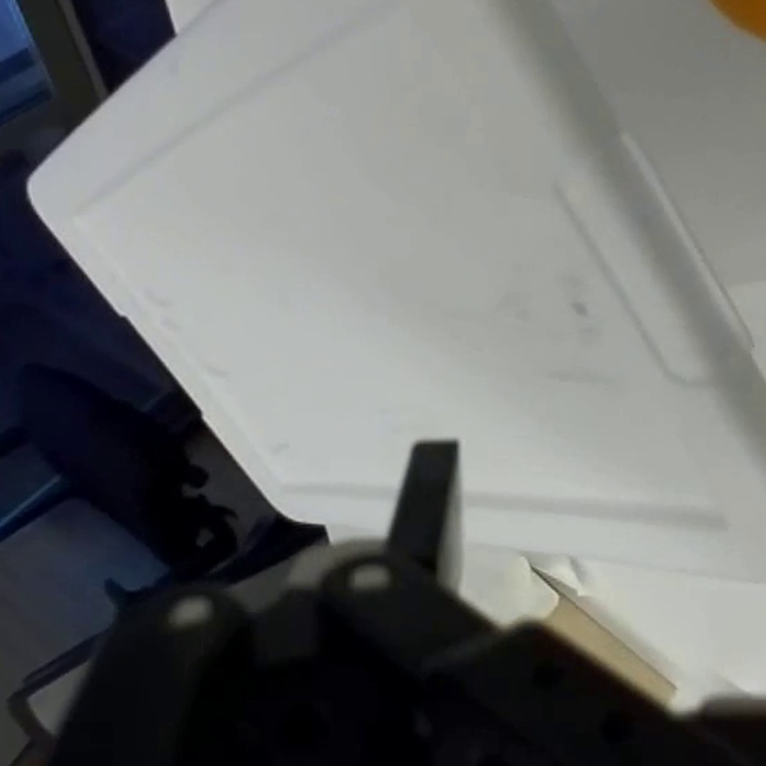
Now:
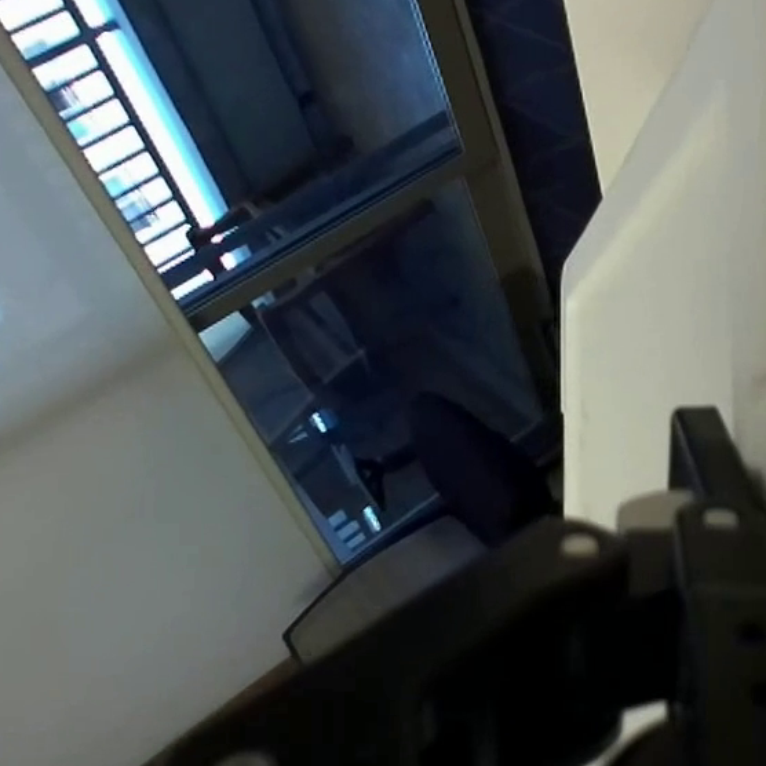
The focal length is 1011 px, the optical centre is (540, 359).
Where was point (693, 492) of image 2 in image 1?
on the gripper
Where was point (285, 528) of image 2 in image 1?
out of view
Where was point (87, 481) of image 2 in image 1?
out of view
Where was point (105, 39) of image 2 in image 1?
out of view
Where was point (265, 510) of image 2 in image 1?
out of view
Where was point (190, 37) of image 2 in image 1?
out of view
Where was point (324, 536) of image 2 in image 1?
out of view
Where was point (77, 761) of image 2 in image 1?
out of view
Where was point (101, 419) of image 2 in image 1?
out of view
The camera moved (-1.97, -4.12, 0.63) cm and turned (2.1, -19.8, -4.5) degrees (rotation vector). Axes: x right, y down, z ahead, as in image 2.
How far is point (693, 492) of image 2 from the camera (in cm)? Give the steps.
Match in image 1: it moves with the camera, so can't triangulate
Depth by eye ≈ 14.2 cm
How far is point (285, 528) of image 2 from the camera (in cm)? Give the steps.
Match in image 1: out of view, so can't triangulate
Depth by eye ≈ 233.1 cm
